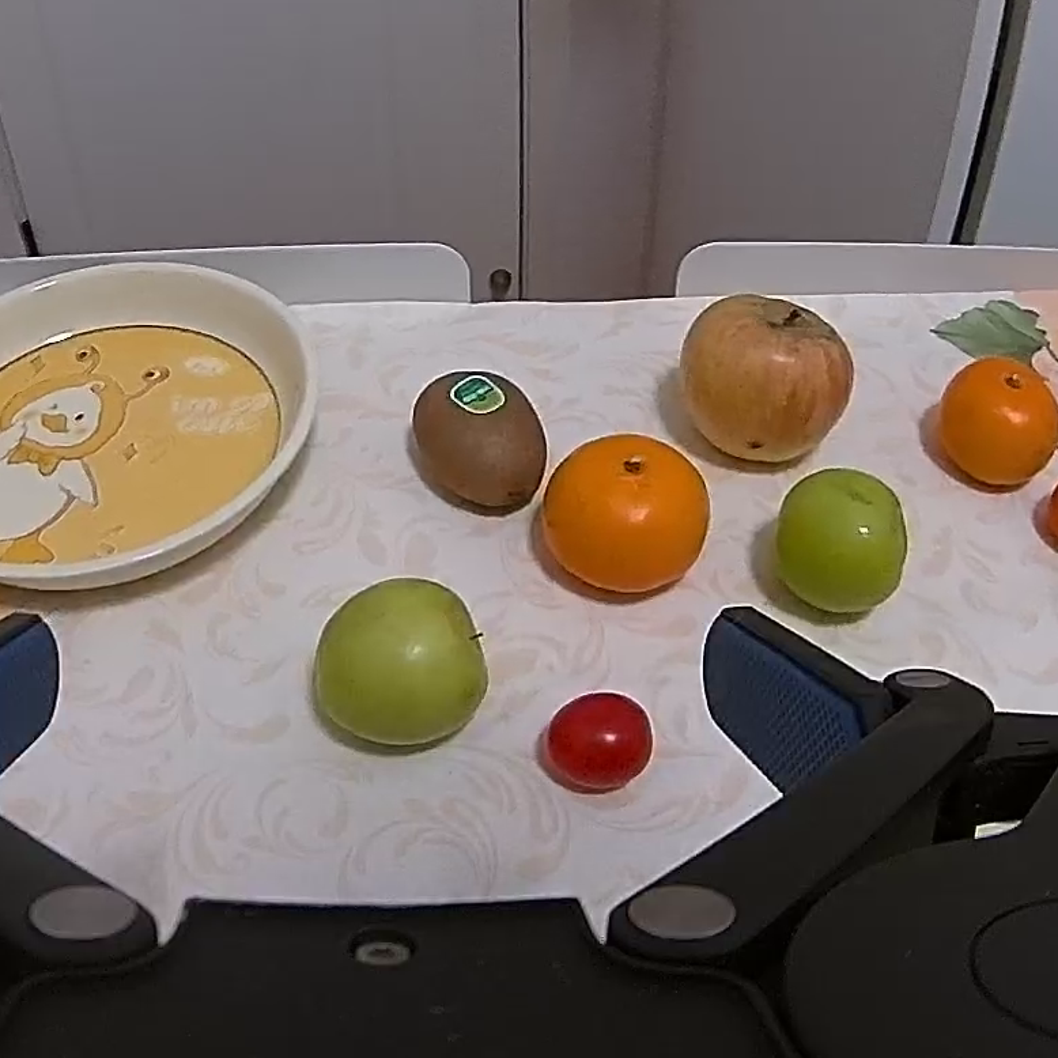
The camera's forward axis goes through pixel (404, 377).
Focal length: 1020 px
**Question:** Determine the vector, in millimetres, from the camera's origin to the green apple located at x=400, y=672, with components along x forward, y right, z up.
**Answer:** [303, 5, -86]

**Question:** Using the camera axes x forward, y right, z up, what are the x, y, z coordinates of the brown kiwi in millimetres?
**Answer:** [393, 35, -17]

